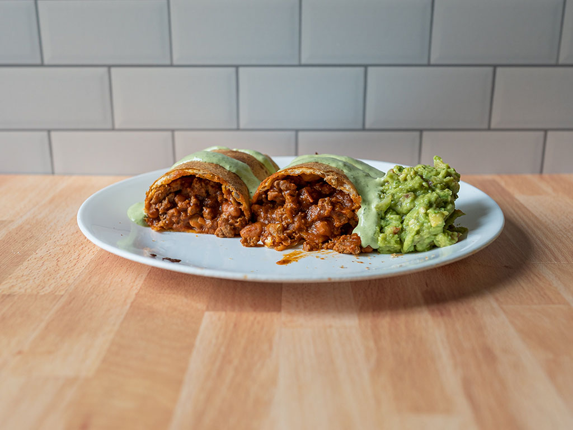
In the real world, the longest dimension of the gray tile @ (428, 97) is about 5 in.
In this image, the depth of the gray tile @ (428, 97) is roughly 37 in.
